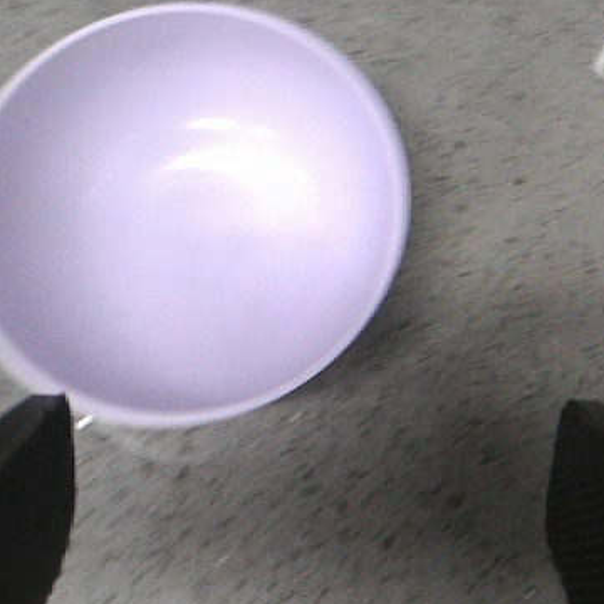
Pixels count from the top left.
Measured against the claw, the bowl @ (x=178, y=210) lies left.
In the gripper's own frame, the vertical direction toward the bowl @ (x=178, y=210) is down.
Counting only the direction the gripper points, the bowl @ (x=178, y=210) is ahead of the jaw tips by 17.9 centimetres.
